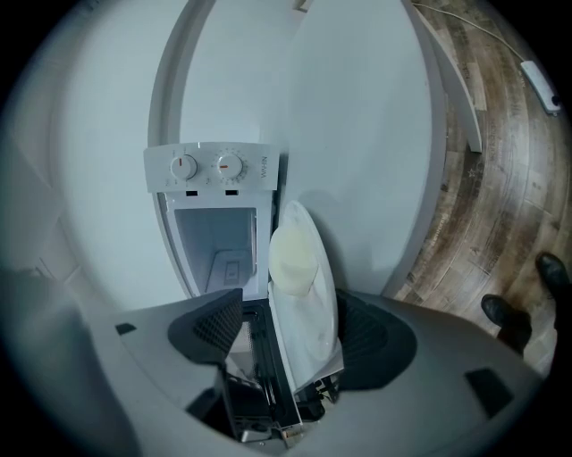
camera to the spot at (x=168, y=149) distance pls About 157 millimetres
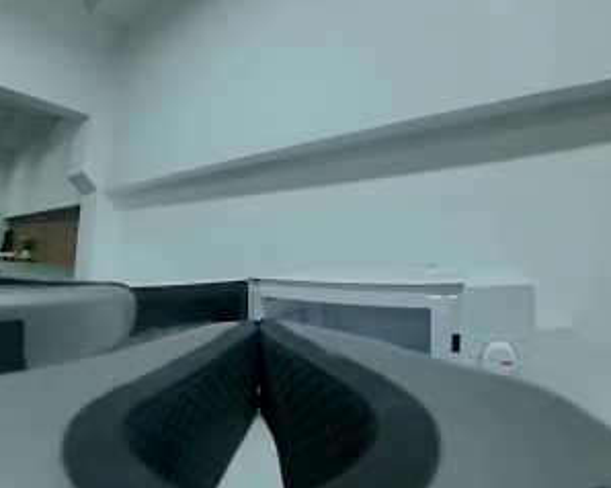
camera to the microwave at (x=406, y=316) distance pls About 437 millimetres
